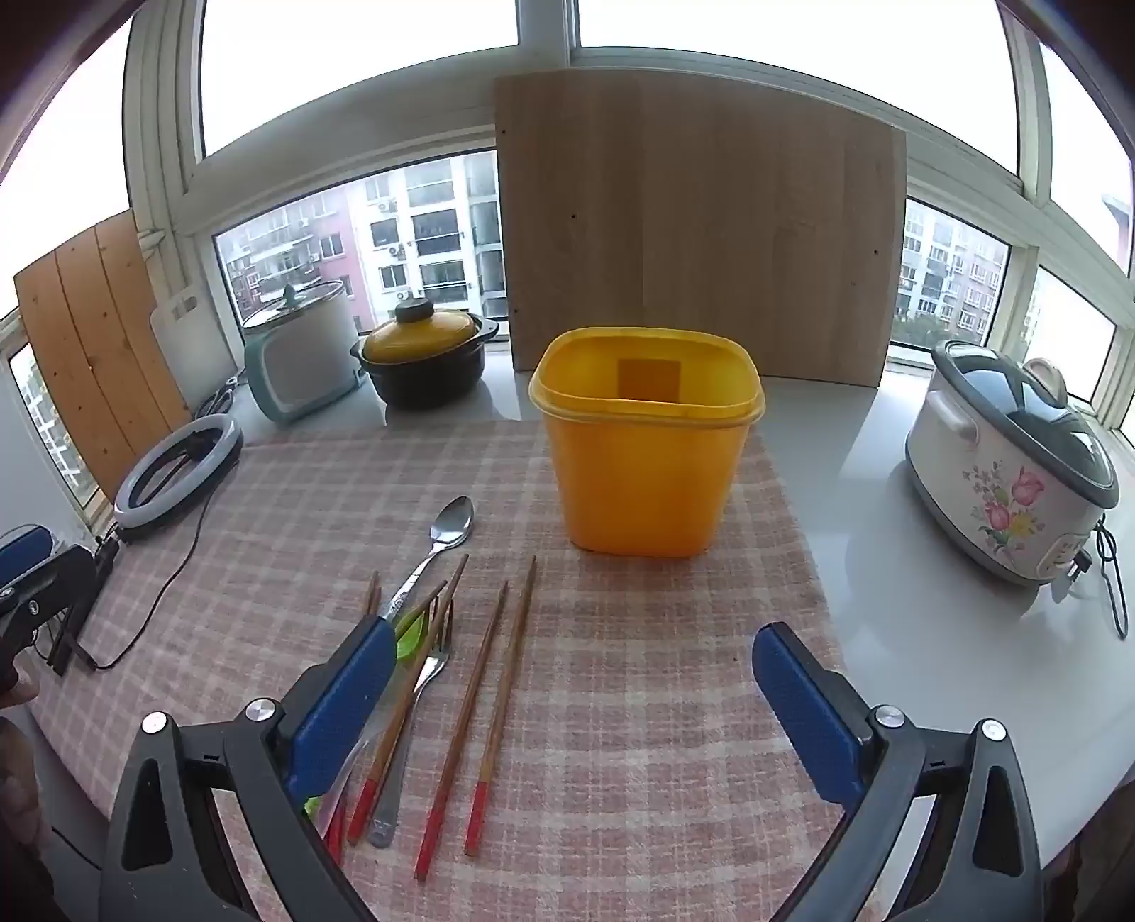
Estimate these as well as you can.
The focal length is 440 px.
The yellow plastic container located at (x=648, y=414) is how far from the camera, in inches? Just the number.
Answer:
9.1
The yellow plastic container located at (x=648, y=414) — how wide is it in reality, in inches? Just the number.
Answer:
4.7
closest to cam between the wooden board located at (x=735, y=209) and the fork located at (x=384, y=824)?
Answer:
fork
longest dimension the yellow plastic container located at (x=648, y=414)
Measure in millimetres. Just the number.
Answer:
173
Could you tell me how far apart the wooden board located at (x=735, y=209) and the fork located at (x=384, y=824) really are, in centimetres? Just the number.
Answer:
67.3
